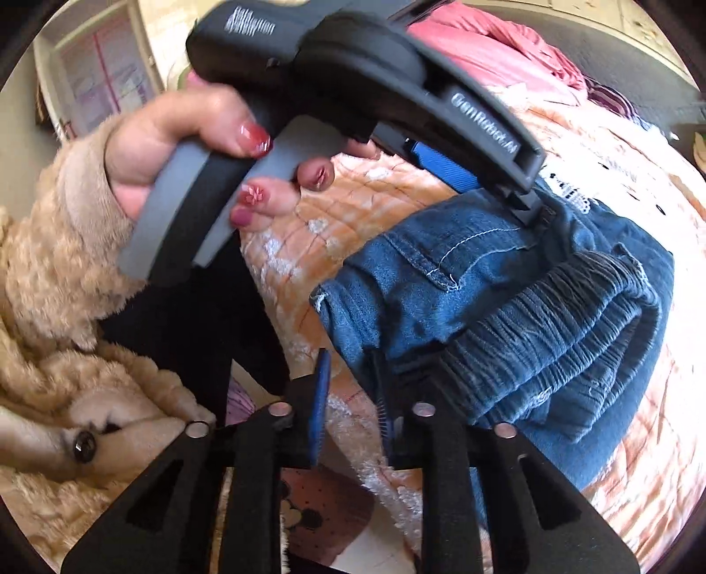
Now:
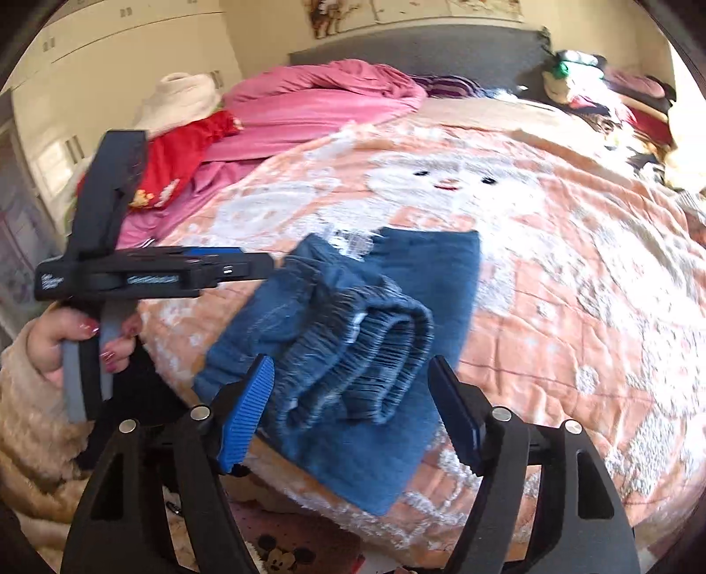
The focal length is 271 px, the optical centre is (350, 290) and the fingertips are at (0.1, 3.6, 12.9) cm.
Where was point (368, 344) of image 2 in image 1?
[602, 336]
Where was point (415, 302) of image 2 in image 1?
[657, 298]
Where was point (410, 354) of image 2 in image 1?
[624, 359]
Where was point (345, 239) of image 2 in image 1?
[560, 188]
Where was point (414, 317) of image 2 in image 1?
[644, 314]
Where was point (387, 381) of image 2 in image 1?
[605, 389]
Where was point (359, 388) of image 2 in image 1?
[580, 390]
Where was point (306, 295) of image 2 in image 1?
[529, 235]
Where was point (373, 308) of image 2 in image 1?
[623, 293]
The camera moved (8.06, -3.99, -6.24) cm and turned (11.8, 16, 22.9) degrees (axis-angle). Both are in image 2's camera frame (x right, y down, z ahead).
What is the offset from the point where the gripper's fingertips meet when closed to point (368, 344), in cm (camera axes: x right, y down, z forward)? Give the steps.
Same point in image 1: (602, 336)
Lens distortion: too large to triangulate
Depth by eye ≈ 16.3 cm
Right of the camera = (x - centre x) * depth / focal length = (368 - 350) * 16.3 / 271 = 1.1 cm
Down from the camera = (y - centre y) * depth / focal length = (344 - 290) * 16.3 / 271 = 3.2 cm
From the fingertips = (right, down, depth) - fingertips = (1.1, 3.2, 16.3) - (0.1, 3.6, 12.9) = (1.0, -0.4, 3.4) cm
Between the fingers? no
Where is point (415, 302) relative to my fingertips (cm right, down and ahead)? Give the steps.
Same point in image 1: (657, 298)
Lens distortion: too large to triangulate
Depth by eye ≈ 16.9 cm
Right of the camera = (x - centre x) * depth / focal length = (415 - 350) * 16.9 / 271 = 4.1 cm
Down from the camera = (y - centre y) * depth / focal length = (302 - 290) * 16.9 / 271 = 0.7 cm
From the fingertips = (right, down, depth) - fingertips = (4.1, 0.7, 16.9) - (0.1, 3.6, 12.9) = (4.0, -2.9, 4.0) cm
Between the fingers? no
